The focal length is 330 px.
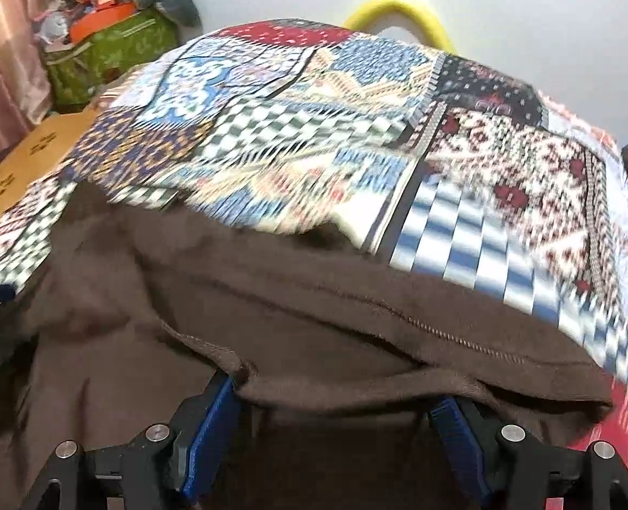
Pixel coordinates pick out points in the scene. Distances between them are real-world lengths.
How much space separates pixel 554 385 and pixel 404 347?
61 millimetres

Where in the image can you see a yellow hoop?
(397, 8)

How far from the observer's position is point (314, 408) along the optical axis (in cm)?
10.3

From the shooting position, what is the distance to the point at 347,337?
0.397 ft

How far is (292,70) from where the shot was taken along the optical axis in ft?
1.336

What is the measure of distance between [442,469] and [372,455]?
0.025 meters

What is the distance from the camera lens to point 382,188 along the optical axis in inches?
7.26

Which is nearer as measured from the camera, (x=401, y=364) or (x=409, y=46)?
(x=401, y=364)

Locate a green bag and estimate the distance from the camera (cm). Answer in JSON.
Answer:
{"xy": [110, 51], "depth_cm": 96.5}

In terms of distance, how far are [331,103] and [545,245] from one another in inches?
10.38

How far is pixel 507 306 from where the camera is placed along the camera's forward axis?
121mm

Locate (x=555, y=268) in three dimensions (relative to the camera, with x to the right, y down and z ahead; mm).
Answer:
(180, 6, 203)

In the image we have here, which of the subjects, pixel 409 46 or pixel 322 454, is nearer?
pixel 322 454

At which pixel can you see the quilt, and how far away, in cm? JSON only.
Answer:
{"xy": [397, 154], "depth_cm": 21.7}

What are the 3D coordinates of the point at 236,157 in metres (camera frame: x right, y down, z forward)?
(-0.074, -0.093, 0.305)

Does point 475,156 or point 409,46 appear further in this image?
point 409,46

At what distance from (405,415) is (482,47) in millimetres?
1218

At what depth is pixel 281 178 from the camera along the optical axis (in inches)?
8.95

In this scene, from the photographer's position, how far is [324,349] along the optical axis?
0.119 meters

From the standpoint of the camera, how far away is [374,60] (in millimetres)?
392
